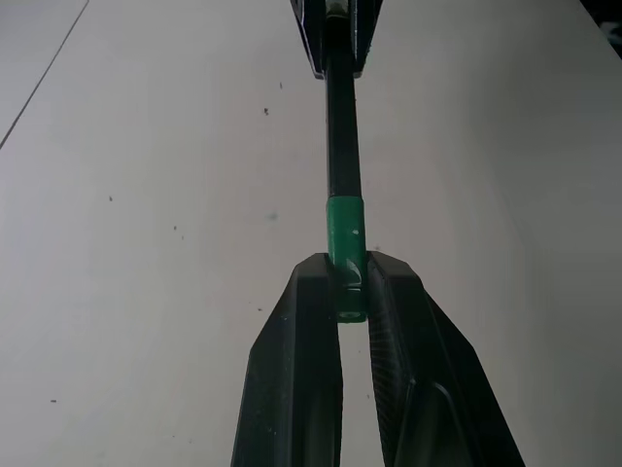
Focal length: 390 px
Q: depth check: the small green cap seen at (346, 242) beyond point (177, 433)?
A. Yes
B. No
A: B.
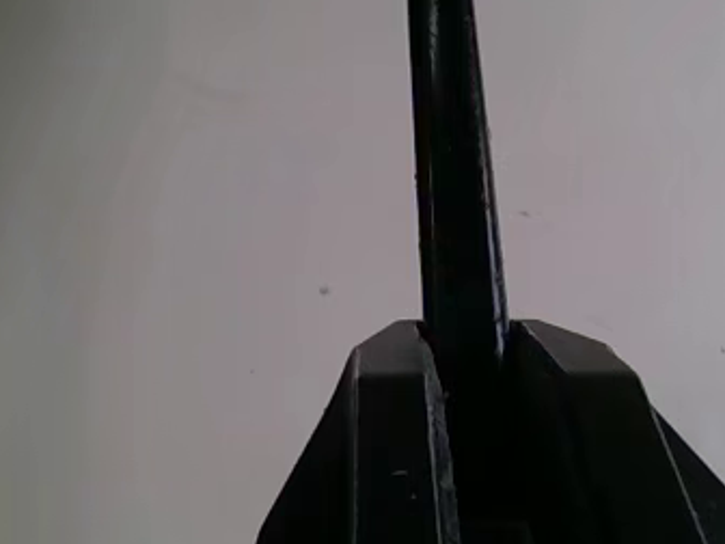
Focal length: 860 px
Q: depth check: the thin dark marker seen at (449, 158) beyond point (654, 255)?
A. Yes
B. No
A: B.
